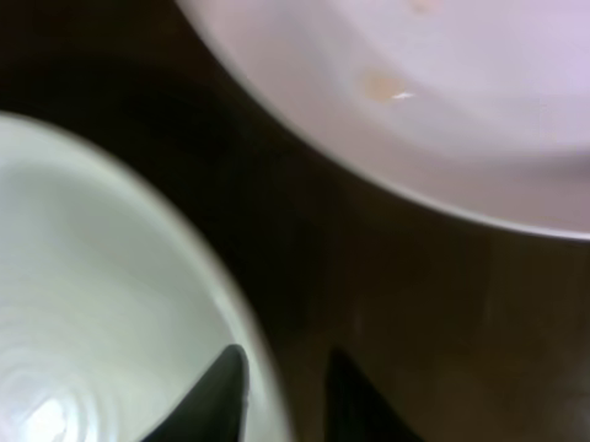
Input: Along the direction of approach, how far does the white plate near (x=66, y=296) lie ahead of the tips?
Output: 1.4 inches.
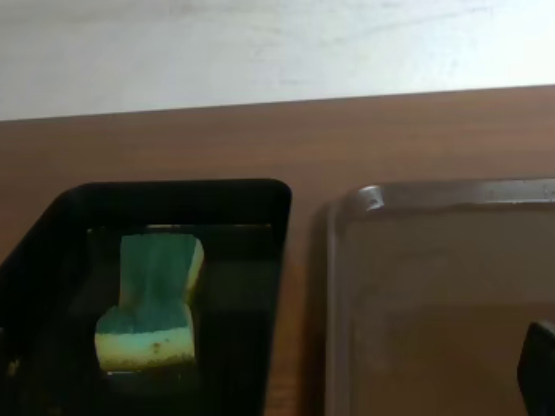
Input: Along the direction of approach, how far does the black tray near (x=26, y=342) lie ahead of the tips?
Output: 6.9 inches.
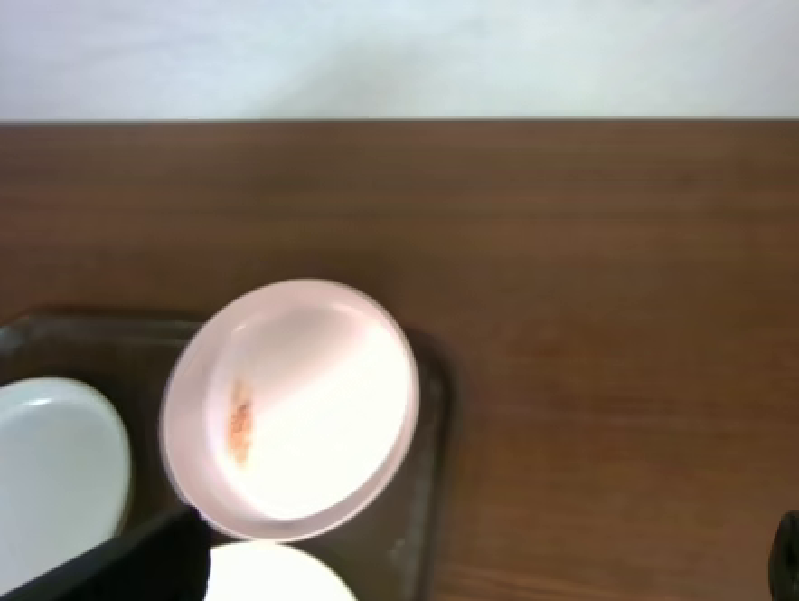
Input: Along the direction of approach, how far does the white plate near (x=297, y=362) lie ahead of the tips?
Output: 12.8 inches.
